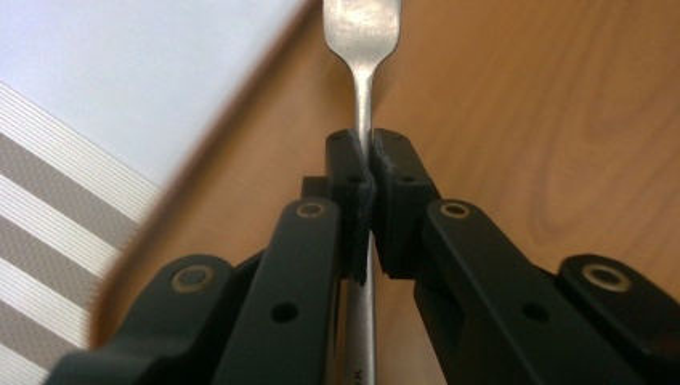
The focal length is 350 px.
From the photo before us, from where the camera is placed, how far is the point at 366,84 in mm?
109

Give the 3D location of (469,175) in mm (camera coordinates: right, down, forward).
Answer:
(50, -7, 135)

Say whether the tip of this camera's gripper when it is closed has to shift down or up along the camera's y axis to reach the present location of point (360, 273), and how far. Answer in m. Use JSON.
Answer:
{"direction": "down", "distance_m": 0.026}

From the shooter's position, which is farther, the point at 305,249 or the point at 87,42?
the point at 87,42

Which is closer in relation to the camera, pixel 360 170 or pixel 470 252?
pixel 470 252

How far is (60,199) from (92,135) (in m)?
0.025

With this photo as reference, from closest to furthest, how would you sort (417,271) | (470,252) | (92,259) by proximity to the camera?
(470,252) → (417,271) → (92,259)

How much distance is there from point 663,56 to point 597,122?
0.044m

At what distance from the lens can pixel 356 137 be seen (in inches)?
4.21

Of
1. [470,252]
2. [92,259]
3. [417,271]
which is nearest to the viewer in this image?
[470,252]

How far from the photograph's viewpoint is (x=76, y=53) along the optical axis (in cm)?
12.4

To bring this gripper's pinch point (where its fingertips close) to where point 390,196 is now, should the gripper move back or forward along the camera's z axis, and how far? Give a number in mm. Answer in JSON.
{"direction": "back", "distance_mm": 26}

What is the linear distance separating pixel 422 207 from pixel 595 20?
132mm

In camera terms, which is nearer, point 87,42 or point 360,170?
point 360,170

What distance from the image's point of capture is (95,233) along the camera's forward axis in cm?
12.2

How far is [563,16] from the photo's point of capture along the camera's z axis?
0.470ft

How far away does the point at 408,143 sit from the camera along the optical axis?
0.100 meters

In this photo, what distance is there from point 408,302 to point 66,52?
154 millimetres

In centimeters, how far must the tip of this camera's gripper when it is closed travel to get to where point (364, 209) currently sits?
2.4

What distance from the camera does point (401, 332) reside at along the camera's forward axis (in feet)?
0.424

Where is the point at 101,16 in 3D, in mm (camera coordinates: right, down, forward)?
(-87, -64, 126)

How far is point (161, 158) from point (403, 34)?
10.2 cm

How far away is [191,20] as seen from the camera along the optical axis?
0.130 meters

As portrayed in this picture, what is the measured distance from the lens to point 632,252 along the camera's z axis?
5.60 inches

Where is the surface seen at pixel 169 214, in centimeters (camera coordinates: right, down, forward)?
(-5.7, 0.7, 11.6)

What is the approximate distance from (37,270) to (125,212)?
0.034 metres

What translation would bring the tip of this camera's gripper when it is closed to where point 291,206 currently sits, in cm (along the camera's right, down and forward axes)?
(-1.6, 0.8, -2.8)
